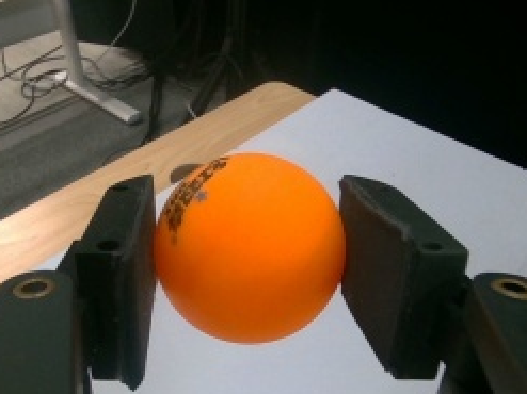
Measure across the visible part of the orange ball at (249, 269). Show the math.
True size ≈ 4.4 cm
Opposite edges: (249, 154), (249, 341)
Size in the image = 341 - 154 = 187 px
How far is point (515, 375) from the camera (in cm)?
6.0
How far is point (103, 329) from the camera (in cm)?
8.6
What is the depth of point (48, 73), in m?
2.114
